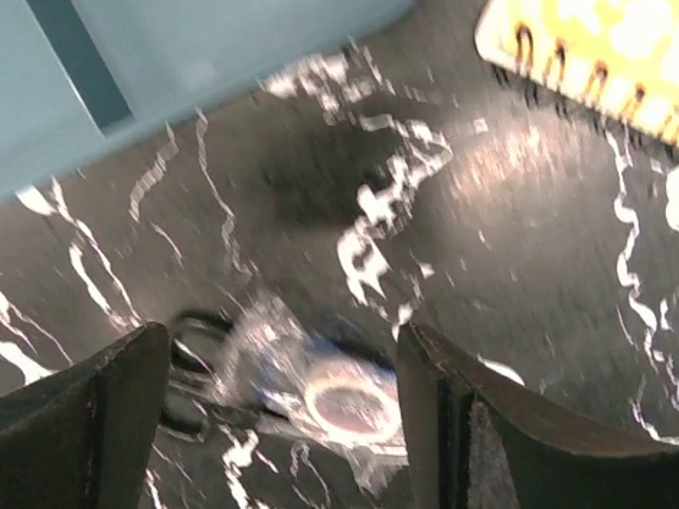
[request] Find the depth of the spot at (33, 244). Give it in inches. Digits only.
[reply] 8.2
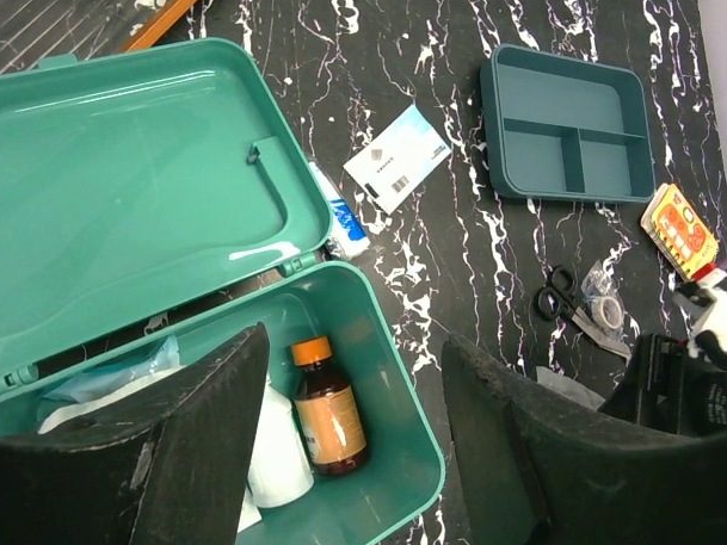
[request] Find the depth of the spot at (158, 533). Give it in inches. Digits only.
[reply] 2.8
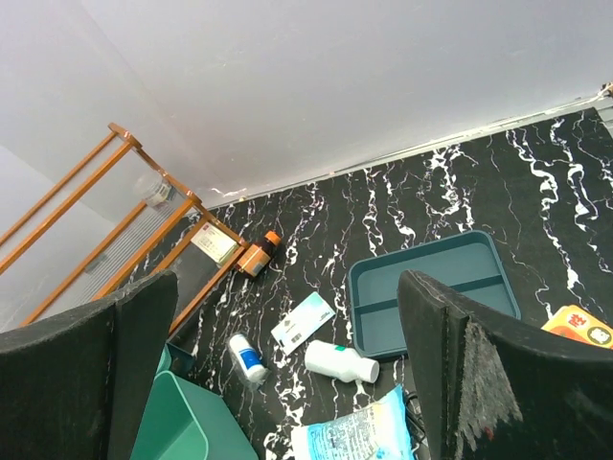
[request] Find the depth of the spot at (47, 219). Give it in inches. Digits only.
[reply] 22.9
